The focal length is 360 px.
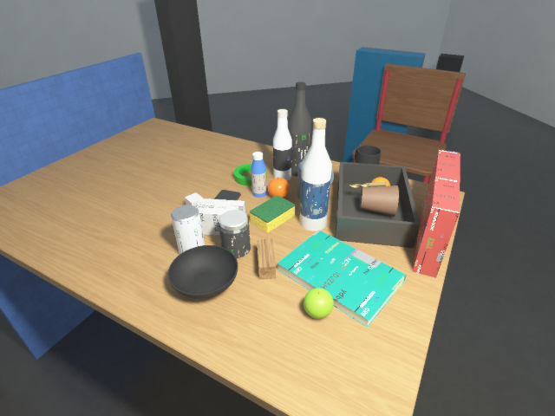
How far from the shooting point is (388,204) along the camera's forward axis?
0.97 m

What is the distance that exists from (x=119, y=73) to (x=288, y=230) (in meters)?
1.02

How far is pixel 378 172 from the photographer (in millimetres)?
1126

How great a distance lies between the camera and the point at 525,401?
1323 mm

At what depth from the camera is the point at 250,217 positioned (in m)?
1.00

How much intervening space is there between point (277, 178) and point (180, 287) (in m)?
0.45

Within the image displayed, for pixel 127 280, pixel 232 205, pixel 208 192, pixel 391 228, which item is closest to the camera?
pixel 127 280

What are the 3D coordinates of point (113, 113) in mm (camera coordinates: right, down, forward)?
(-677, -388, 1467)

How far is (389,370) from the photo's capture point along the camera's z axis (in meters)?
0.65

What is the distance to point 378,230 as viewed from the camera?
899 mm

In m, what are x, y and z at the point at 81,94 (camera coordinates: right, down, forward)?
(-0.730, -0.424, 1.324)

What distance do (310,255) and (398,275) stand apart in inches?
8.07

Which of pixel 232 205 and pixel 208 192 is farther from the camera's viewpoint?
pixel 208 192

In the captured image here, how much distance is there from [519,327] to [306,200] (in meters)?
1.32

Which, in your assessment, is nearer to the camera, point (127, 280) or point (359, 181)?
point (127, 280)

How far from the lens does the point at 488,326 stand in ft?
5.22

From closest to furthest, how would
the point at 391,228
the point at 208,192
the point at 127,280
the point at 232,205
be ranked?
the point at 127,280 < the point at 391,228 < the point at 232,205 < the point at 208,192

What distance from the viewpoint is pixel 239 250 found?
2.851 ft

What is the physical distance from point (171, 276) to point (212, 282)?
9.4cm

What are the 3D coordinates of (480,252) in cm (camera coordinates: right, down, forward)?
(113.2, 24.9, 198.1)

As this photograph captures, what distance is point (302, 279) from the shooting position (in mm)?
804

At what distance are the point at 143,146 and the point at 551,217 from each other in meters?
2.43

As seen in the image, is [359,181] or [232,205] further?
[359,181]
